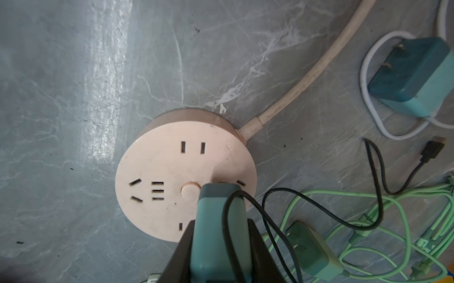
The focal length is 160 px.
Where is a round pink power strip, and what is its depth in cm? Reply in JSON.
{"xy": [188, 150], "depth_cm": 10.3}
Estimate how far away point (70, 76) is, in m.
0.104
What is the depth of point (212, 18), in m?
0.104
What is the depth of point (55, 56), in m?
0.099
